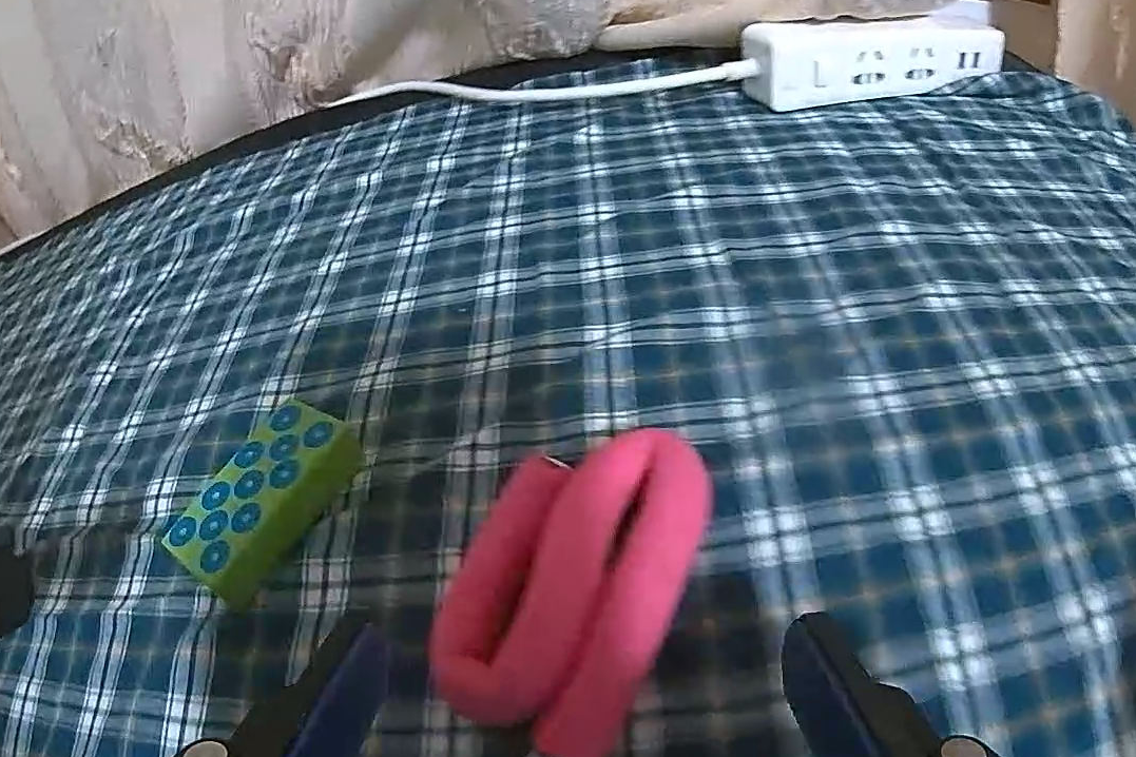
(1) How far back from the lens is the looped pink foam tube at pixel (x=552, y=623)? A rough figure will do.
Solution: 0.12 m.
